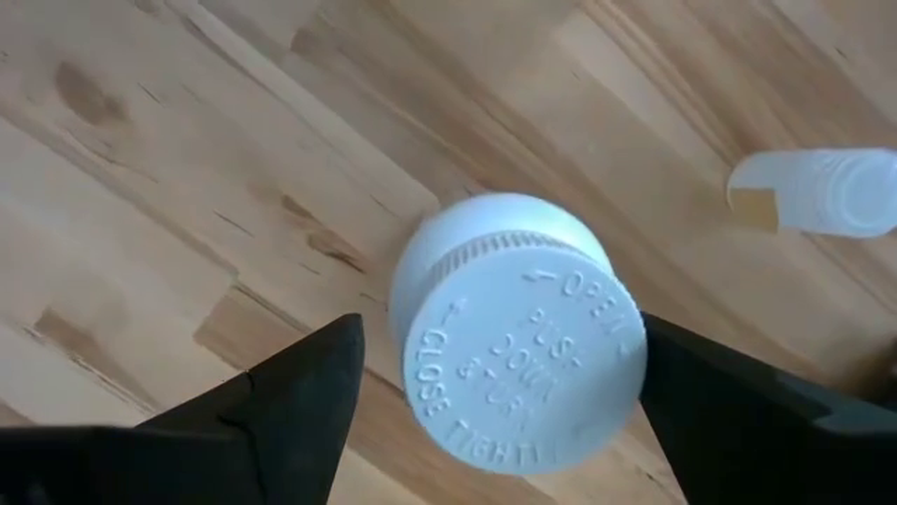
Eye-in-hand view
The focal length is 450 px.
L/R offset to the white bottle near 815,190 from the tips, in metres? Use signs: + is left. -0.120
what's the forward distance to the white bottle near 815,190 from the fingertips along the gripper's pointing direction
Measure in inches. 2.6
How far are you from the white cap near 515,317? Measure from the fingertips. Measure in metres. 0.022
